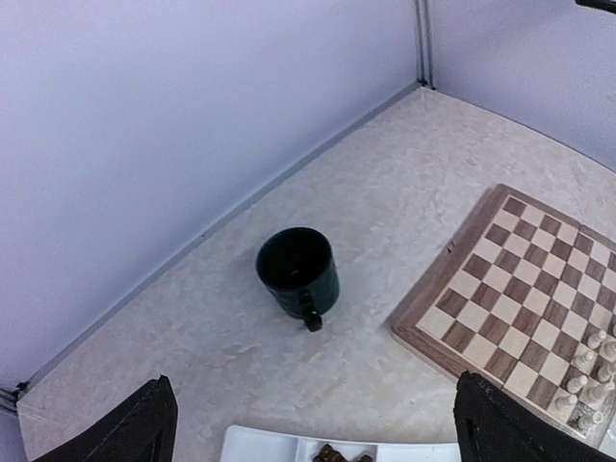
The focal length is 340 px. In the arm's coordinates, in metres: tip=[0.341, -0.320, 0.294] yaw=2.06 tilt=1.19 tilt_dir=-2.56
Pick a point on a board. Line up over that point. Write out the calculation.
Board: pixel (512, 298)
Where the gripper would land: (371, 453)
Error right in the picture ≈ 0.187 m
Error up in the picture ≈ 0.144 m
Picture right, in the arm's axes = (cos(yaw), sin(yaw)) = (cos(2.06), sin(2.06)) = (-0.470, 0.883)
Picture up, in the arm's axes = (-sin(yaw), cos(yaw)) = (-0.883, -0.470)
Move = error right × picture right + error up × picture up = 0.187 × (-0.470, 0.883) + 0.144 × (-0.883, -0.470) = (-0.215, 0.097) m
Target = tip + move = (0.341, -0.320) + (-0.215, 0.097) = (0.126, -0.223) m
Length of the move = √((-0.215)² + 0.097²) = 0.236 m
Lined up before moving (within 0.02 m)? 0.236 ≥ 0.02, so no
